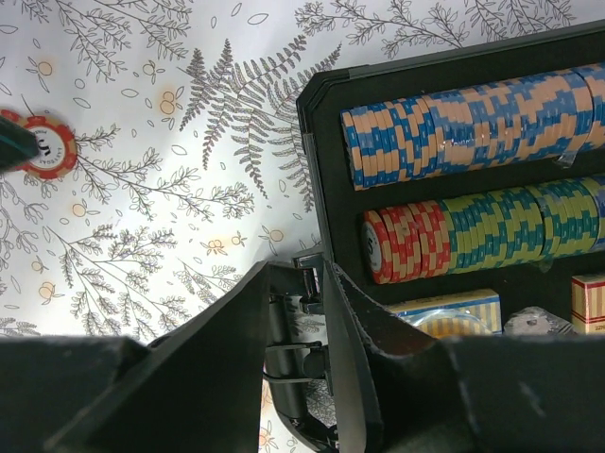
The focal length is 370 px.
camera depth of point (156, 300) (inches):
10.3
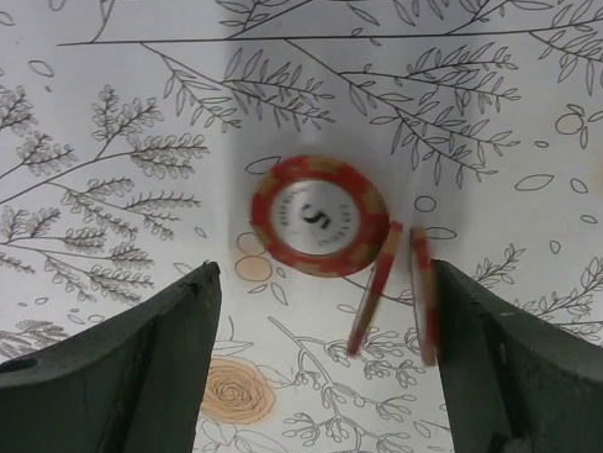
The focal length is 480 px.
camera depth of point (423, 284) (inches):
5.4
